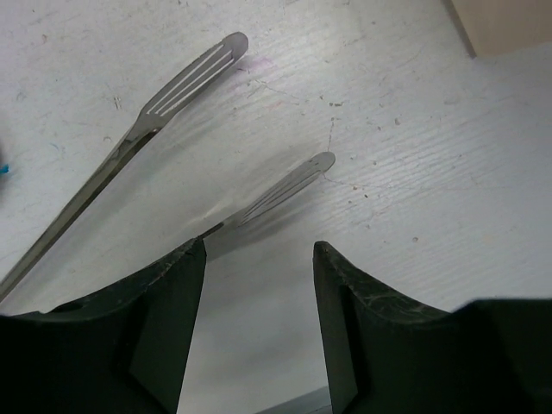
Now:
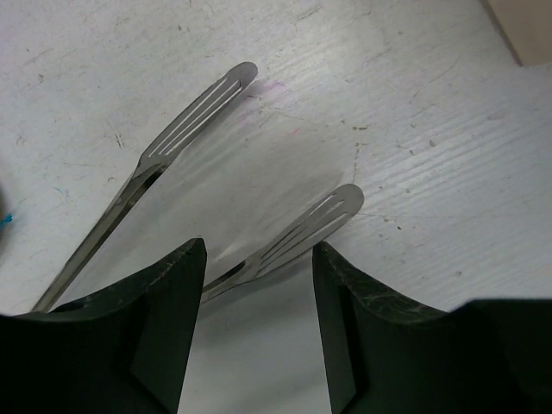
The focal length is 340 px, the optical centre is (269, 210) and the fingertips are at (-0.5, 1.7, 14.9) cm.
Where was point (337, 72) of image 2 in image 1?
[318, 53]
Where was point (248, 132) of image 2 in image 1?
[237, 102]
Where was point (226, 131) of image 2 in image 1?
[216, 100]
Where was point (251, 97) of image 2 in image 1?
[241, 70]
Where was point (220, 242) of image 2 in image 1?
[207, 201]
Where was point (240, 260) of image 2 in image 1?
[224, 219]
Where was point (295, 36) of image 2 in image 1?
[283, 19]
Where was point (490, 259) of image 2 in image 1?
[442, 227]
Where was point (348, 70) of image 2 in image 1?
[328, 52]
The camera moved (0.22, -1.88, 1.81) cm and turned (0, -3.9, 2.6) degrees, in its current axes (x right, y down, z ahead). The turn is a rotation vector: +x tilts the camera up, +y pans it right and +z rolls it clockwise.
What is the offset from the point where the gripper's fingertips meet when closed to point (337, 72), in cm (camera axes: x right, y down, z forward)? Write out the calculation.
Match in image 1: (318, 53)
Lens distortion: small
Corrected for the turn = (318, 53) rotated by (0, 3.9, -2.6) degrees = (335, 49)
Shift in y = 49 − 72 = -23 px
Pixels from centre = 49 − 210 = -161 px
Depth = (focal length × move down − pixels from centre × move ahead) ÷ shift = (340 × (-1.88) − (-161) × 1.81) ÷ (-23) = (-639.2 − (-291.41)) ÷ (-23) = -347.79 ÷ (-23) = 15.1 cm
Right of the camera = (x − centre x) × depth ÷ focal length = (337 − 269) × 15.1 ÷ 340 = 3.0 cm
Down from the camera = (y − centre y) × depth ÷ focal length = (72 − 210) × 15.1 ÷ 340 = -6.1 cm
Offset = (right, down, depth) − fingertips = (3.0, -6.1, 15.1) − (-0.5, 1.7, 14.9) = (3.5, -7.8, 0.2) cm
Between the fingers? no
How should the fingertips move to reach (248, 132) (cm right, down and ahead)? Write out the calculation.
Match in image 1: (237, 102)
Lens distortion: small
Corrected for the turn = (237, 102) rotated by (0, 3.9, -2.6) degrees = (255, 104)
Shift in y = 104 − 132 = -28 px
Pixels from centre = 104 − 210 = -106 px
Depth = (focal length × move down − pixels from centre × move ahead) ÷ shift = (340 × (-1.88) − (-106) × 1.81) ÷ (-28) = (-639.2 − (-191.86)) ÷ (-28) = -447.34 ÷ (-28) = 16.0 cm
Right of the camera = (x − centre x) × depth ÷ focal length = (248 − 269) × 16.0 ÷ 340 = -1.0 cm
Down from the camera = (y − centre y) × depth ÷ focal length = (132 − 210) × 16.0 ÷ 340 = -3.7 cm
Offset = (right, down, depth) − fingertips = (-1.0, -3.7, 16.0) − (-0.5, 1.7, 14.9) = (-0.5, -5.4, 1.1) cm
Between the fingers? no
